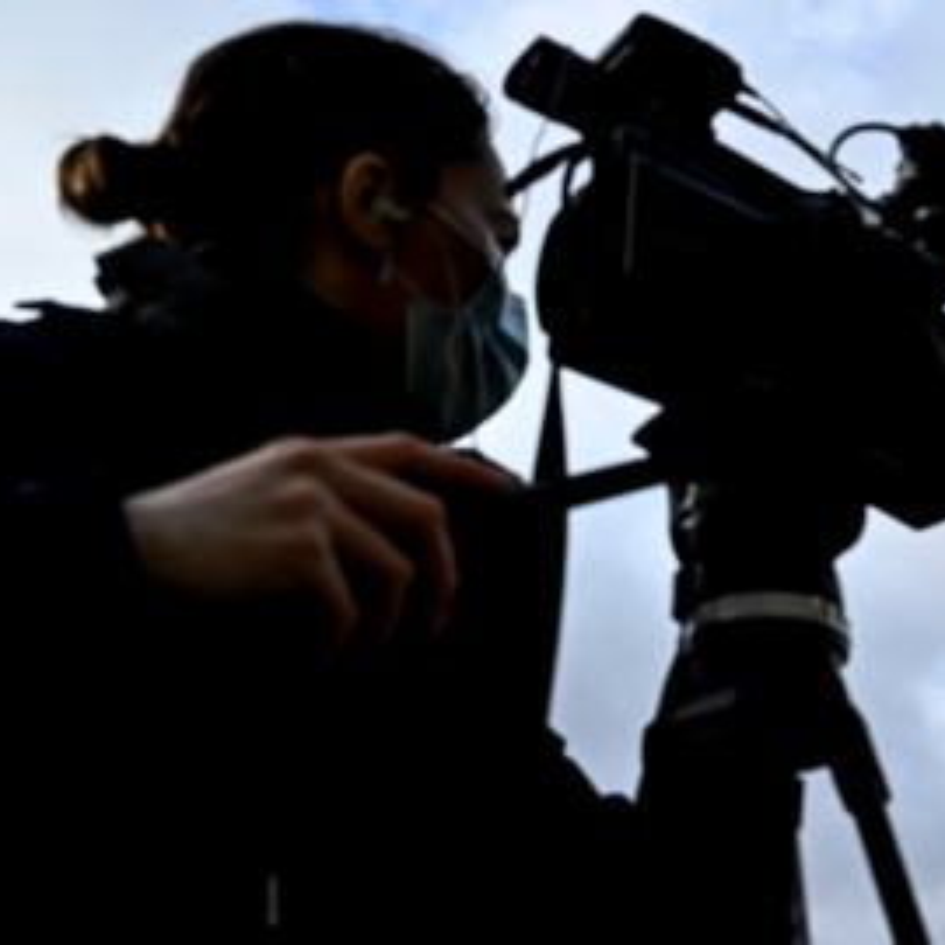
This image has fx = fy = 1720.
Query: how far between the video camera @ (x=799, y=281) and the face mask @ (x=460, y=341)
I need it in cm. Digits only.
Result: 19.7
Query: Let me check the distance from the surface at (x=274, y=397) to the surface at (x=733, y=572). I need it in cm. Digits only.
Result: 25.4
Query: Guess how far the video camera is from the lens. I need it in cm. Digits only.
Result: 92.7
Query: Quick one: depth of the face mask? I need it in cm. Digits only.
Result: 97.2
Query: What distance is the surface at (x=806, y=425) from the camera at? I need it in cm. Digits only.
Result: 92.6
